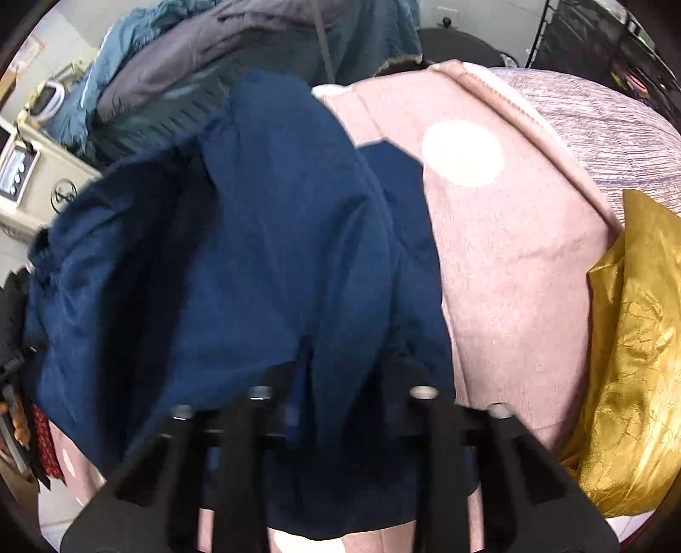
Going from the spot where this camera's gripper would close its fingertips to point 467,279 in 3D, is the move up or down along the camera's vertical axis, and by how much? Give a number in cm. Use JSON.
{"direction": "up", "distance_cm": 3.7}

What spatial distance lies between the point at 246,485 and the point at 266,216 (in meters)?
0.137

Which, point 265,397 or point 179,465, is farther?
point 265,397

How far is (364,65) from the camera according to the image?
1.504 feet

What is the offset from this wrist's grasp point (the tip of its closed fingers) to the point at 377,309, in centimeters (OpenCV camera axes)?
(1.5, -2.4, -1.8)

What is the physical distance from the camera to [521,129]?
17.6 cm

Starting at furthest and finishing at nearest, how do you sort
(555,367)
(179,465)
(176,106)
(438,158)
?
(176,106)
(438,158)
(555,367)
(179,465)

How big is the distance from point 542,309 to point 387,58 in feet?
2.134

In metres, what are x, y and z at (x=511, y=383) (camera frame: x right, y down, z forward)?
(0.130, 0.078, 0.156)

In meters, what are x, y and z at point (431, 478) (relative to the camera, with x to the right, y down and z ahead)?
(0.020, 0.044, 0.043)

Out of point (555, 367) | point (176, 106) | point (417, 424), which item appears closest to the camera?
point (417, 424)

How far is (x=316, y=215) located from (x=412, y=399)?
0.329ft

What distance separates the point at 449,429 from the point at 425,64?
2.667 ft

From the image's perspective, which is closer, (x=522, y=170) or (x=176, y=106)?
(x=522, y=170)

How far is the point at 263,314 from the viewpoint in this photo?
14.4 centimetres

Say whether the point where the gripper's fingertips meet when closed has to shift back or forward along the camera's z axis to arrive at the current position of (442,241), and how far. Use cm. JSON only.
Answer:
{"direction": "forward", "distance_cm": 5.9}

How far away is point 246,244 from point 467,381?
180 millimetres

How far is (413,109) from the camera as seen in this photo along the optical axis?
217 millimetres

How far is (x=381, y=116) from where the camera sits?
220 millimetres

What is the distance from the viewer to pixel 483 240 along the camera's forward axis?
18.2 cm

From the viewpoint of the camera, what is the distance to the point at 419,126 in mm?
211

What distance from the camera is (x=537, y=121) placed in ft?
0.506

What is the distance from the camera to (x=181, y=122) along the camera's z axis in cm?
65.0

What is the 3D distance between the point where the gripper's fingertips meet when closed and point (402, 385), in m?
0.052

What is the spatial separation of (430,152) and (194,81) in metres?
0.663

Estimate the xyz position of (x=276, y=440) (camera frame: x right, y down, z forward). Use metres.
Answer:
(-0.017, 0.044, 0.061)

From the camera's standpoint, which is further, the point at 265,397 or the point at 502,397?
the point at 502,397
